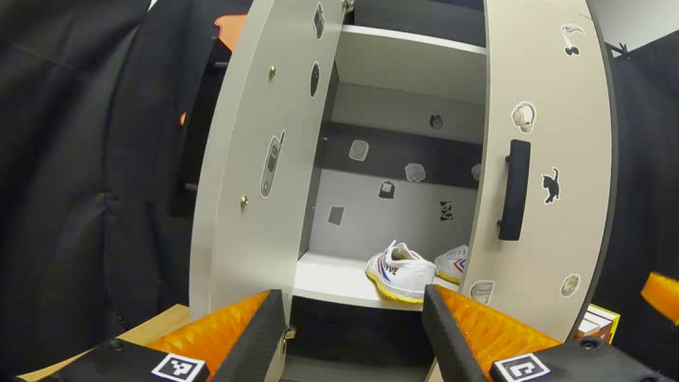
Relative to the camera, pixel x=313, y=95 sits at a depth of 33.8 cm.
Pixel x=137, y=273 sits 87.7 cm from the camera.
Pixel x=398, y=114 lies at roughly 66.7 cm from the camera.
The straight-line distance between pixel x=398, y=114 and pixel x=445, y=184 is 21.6 cm.
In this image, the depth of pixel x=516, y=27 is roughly 38.6 cm.
